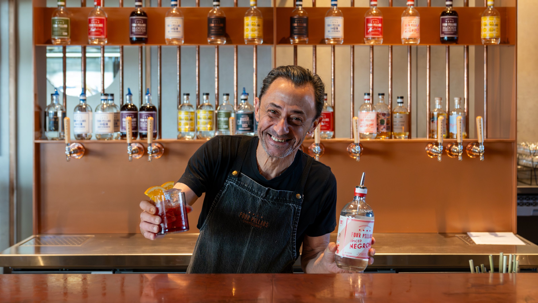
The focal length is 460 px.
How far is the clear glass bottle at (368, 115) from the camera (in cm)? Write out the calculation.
Endpoints: (367, 92), (367, 138)
Physical size ≈ 25.6 cm
Size in the image = 138 − 92 = 46 px
Depth = focal length × physical size / size in the image = 460 × 25.6 / 46 = 256.0 cm
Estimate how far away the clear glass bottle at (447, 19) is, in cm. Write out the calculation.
Endpoints: (449, 0), (449, 43)
Physical size ≈ 23.8 cm
Size in the image = 43 − 0 = 43 px
Depth = focal length × physical size / size in the image = 460 × 23.8 / 43 = 254.6 cm
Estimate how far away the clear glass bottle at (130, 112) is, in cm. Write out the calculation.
Endpoints: (129, 87), (135, 139)
Physical size ≈ 29.0 cm
Size in the image = √((135 − 129)² + (139 − 87)²) = 52 px
Depth = focal length × physical size / size in the image = 460 × 29.0 / 52 = 256.5 cm
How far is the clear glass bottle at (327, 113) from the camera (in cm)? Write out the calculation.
Endpoints: (326, 93), (326, 138)
Physical size ≈ 25.6 cm
Size in the image = 138 − 93 = 45 px
Depth = focal length × physical size / size in the image = 460 × 25.6 / 45 = 261.7 cm
